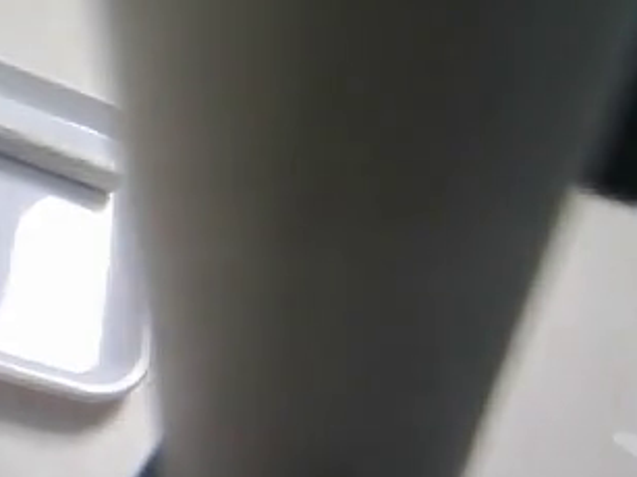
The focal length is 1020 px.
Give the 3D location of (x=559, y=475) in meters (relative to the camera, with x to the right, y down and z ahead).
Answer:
(0.122, 0.121, 0.530)

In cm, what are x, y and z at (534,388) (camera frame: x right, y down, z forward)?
(11.9, 8.3, 57.3)

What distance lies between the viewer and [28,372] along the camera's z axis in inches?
15.30

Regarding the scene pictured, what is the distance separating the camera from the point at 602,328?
658 millimetres

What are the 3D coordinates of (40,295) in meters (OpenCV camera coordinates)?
(-0.117, 0.024, 0.424)

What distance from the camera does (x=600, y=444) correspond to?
569mm

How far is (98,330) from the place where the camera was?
428mm

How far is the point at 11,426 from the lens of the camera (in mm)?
376

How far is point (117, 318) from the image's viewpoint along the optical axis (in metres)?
0.44

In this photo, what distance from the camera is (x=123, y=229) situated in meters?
0.48

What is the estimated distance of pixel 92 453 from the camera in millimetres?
387

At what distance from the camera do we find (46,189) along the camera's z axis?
18.53 inches
